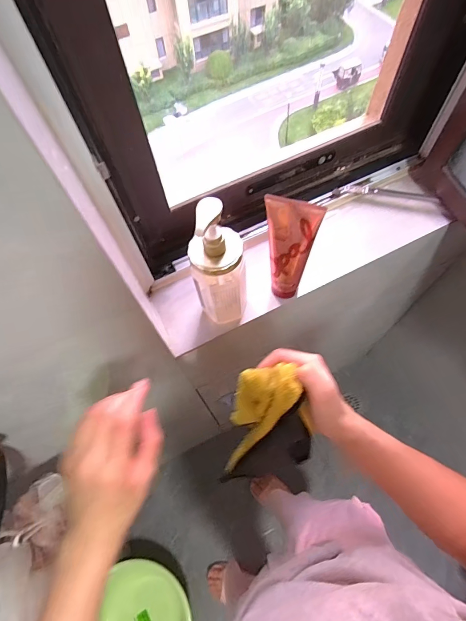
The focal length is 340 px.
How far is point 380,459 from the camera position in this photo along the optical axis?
387mm

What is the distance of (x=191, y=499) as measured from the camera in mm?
1285

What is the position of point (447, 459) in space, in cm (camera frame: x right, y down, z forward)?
(83.9, 58.3, 131.6)

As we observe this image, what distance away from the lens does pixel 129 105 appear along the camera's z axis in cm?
39.5

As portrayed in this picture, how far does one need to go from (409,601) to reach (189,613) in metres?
1.137

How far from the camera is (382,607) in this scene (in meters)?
0.225

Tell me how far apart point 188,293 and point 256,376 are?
255 mm

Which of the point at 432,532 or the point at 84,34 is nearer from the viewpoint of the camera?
the point at 84,34

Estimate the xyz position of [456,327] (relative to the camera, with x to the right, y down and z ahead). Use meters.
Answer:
(0.687, 0.053, 1.033)

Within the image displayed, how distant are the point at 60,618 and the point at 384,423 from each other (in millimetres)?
1484

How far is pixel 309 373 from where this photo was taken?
376mm

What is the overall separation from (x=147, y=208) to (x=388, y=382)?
1308mm

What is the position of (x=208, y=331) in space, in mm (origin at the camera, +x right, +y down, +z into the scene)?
(-40, 34, 549)

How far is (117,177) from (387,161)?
1.744 feet

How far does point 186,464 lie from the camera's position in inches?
52.17

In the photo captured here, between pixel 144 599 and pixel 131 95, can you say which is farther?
pixel 144 599

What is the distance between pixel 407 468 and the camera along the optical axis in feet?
1.234

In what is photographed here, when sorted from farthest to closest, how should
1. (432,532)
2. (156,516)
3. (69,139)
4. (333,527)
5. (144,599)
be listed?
(156,516) > (144,599) > (333,527) > (432,532) > (69,139)

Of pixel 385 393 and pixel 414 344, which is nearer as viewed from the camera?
pixel 414 344

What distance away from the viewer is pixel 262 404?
376 millimetres

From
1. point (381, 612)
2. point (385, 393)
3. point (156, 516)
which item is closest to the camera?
point (381, 612)

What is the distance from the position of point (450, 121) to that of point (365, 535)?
0.664 meters

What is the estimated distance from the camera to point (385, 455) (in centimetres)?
38.2
